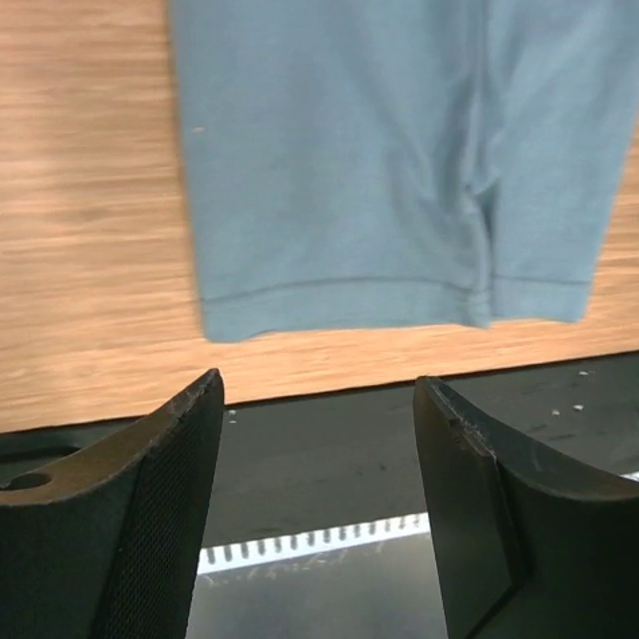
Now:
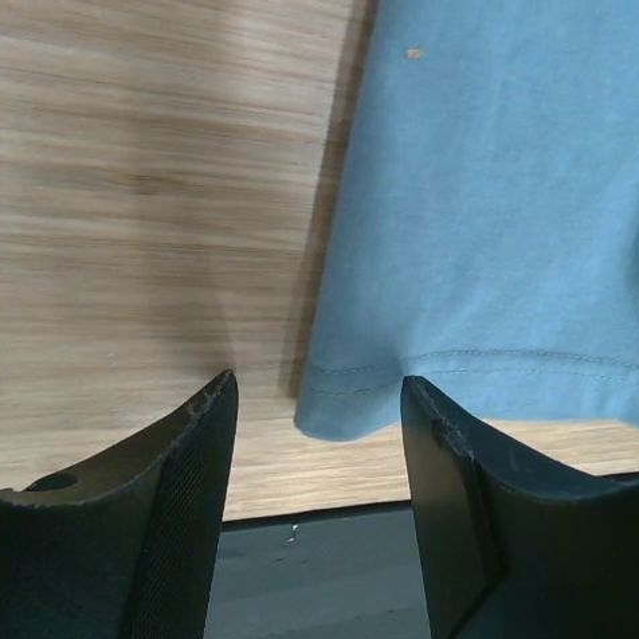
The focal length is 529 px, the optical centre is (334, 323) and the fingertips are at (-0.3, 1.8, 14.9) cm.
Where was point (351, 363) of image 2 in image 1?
[224, 295]
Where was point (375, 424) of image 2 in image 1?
[246, 332]
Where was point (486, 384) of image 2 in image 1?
[321, 302]
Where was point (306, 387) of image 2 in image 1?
[204, 313]
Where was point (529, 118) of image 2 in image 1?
[285, 144]
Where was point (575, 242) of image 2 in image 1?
[348, 206]
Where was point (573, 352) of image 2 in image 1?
[378, 275]
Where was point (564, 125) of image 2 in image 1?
[310, 142]
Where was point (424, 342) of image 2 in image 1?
[265, 280]
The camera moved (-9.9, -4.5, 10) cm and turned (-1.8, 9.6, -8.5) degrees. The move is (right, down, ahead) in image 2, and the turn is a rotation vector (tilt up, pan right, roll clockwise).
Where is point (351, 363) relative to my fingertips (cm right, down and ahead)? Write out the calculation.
In image 1: (224, 295)
Lens distortion: small
Without the rotation = (224, 295) rotated by (1.8, -9.6, 8.5) degrees = (134, 253)
Disparity in x = 134 - 351 = -217 px
Pixels from centre = 134 - 334 = -200 px
Depth = (focal length · move right - pixels from centre · move ahead) / disparity = (529 · (-9.9) - (-200) · 10) / (-217) = (-5237.1 - (-2000)) / (-217) = -3237.1 / (-217) = 14.9 cm
Right of the camera = (x - centre x) · depth / focal length = (351 - 334) · 14.9 / 529 = 0.5 cm
Down from the camera = (y - centre y) · depth / focal length = (363 - 323) · 14.9 / 529 = 1.1 cm
From the fingertips = (right, down, depth) - fingertips = (0.5, 1.1, 14.9) - (-0.3, 1.8, 14.9) = (0.8, -0.7, 0.0) cm
Would closing now pinch that exact spot? maybe
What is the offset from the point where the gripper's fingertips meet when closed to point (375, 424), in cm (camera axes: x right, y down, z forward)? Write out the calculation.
In image 1: (246, 332)
Lens distortion: small
Without the rotation = (246, 332) rotated by (1.8, -9.6, 8.5) degrees = (153, 295)
Disparity in x = 153 - 375 = -222 px
Pixels from centre = 153 - 334 = -181 px
Depth = (focal length · move right - pixels from centre · move ahead) / disparity = (529 · (-9.9) - (-181) · 10) / (-222) = (-5237.1 - (-1810)) / (-222) = -3427.1 / (-222) = 15.4 cm
Right of the camera = (x - centre x) · depth / focal length = (375 - 334) · 15.4 / 529 = 1.2 cm
Down from the camera = (y - centre y) · depth / focal length = (424 - 323) · 15.4 / 529 = 2.9 cm
From the fingertips = (right, down, depth) - fingertips = (1.2, 2.9, 15.4) - (-0.3, 1.8, 14.9) = (1.5, 1.1, 0.5) cm
Would closing now pinch that exact spot? maybe
